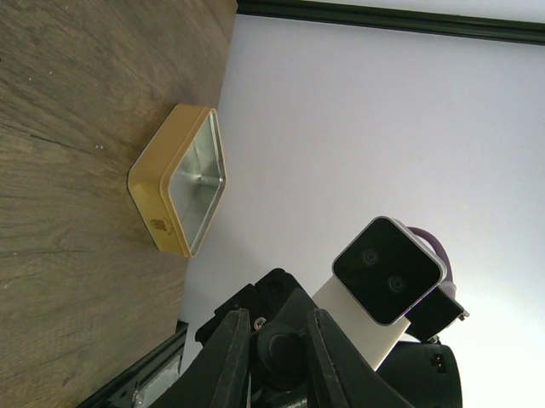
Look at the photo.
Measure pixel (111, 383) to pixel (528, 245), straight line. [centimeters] 78.2
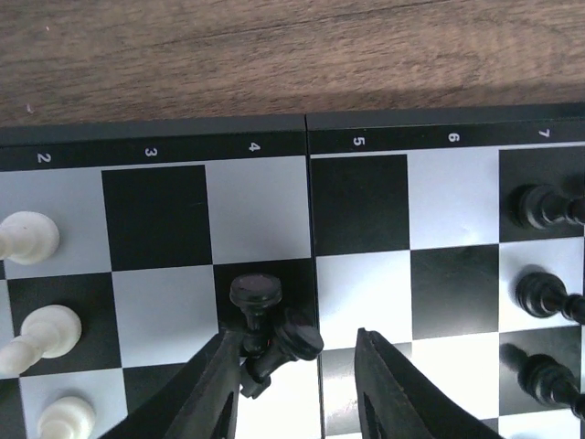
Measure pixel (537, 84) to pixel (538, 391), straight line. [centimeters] 11.2
